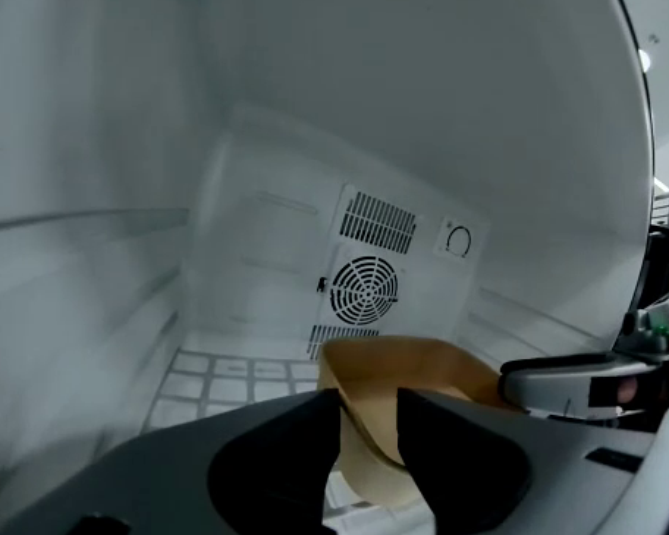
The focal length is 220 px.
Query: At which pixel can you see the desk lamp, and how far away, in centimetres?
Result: not in the image
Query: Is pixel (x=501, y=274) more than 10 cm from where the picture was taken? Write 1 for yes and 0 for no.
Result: 1
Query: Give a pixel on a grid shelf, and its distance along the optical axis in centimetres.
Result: (x=223, y=378), 16.9 cm
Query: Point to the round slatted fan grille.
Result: (x=366, y=290)
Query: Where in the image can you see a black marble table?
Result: no black marble table visible
